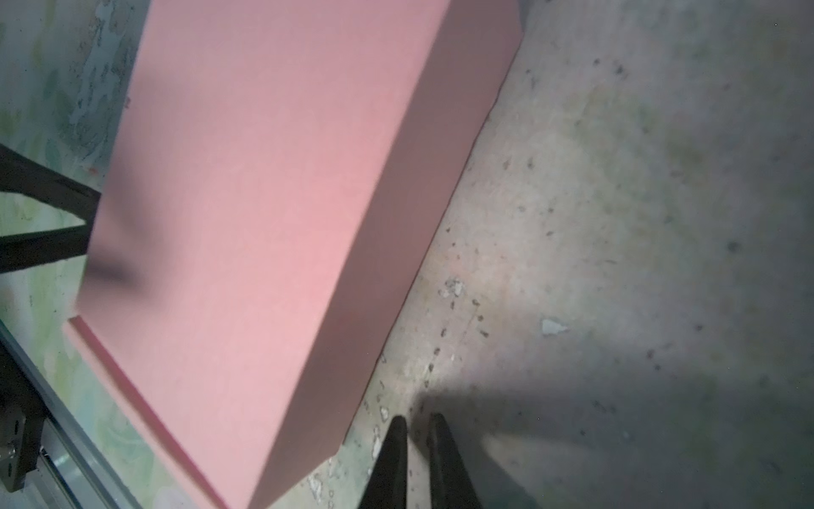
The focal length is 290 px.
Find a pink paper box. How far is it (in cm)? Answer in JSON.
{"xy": [303, 117], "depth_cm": 7.0}
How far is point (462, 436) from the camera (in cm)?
9.4
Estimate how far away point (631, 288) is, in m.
0.08
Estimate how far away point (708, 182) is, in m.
0.07
